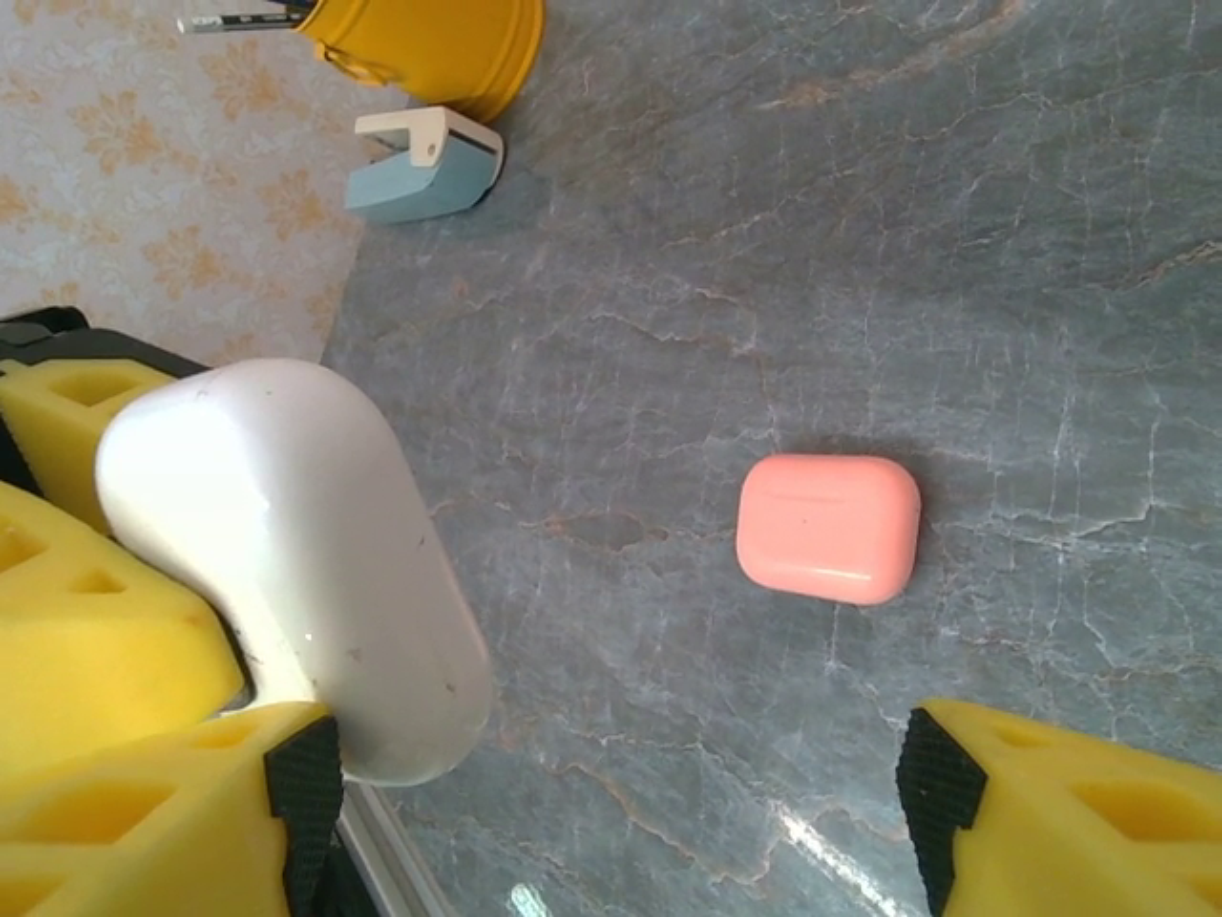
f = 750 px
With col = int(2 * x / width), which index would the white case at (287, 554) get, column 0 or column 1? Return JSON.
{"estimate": "column 0"}

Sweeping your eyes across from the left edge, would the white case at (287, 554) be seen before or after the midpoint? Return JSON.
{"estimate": "before"}

